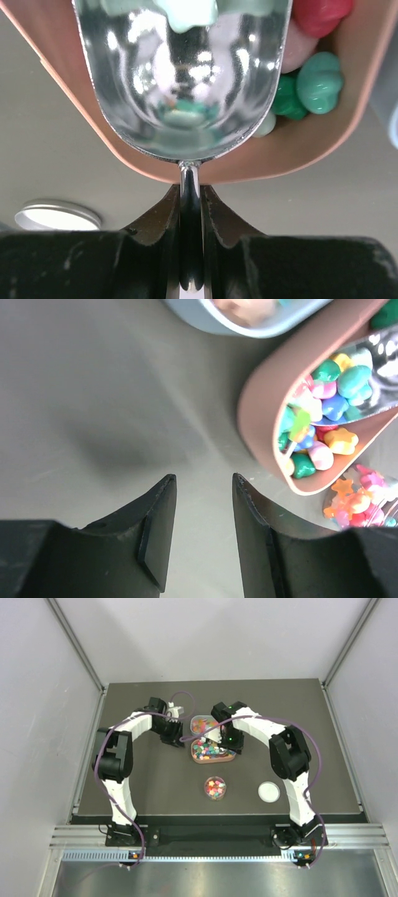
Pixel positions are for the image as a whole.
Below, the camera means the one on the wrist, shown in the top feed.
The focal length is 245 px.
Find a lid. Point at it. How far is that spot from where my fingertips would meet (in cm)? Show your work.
Where the fingertips would meet: at (192, 184), depth ≈ 14.9 cm
Lid: at (59, 215), depth ≈ 25.5 cm
Forward = object depth - fingertip depth = 25.5 - 14.9 = 10.6 cm
Right of the fingertips ≈ -14.3 cm
Down from the fingertips ≈ 4.7 cm
Straight-line distance = √(forward² + right² + down²) = √(10.6² + (-14.3)² + 4.7²) = 18.4 cm
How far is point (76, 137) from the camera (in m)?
0.168
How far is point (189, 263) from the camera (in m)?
0.101
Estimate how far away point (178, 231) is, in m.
0.093
